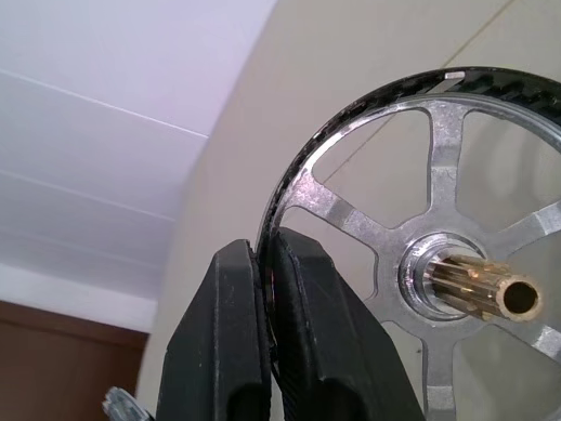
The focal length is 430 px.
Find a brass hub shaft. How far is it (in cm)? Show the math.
Location: (444, 277)
Endpoints: (474, 316), (490, 261)
Apparent size = √((490 − 474)² + (316 − 261)²) = 57 px
Actual size ≈ 1.1 cm
Depth = focal length × actual size / apparent size = 430 × 1.1 / 57 = 8.3 cm
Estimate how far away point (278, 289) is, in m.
0.08
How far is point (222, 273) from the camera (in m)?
0.07
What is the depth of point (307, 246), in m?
0.08
